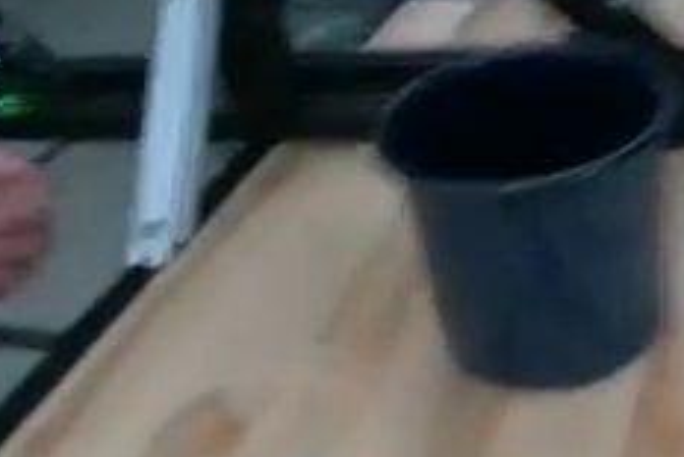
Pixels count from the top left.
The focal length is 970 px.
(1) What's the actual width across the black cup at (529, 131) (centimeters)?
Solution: about 7.8 centimeters
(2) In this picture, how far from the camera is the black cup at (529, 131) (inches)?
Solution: about 13.7 inches
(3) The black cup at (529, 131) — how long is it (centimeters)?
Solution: about 11.8 centimeters
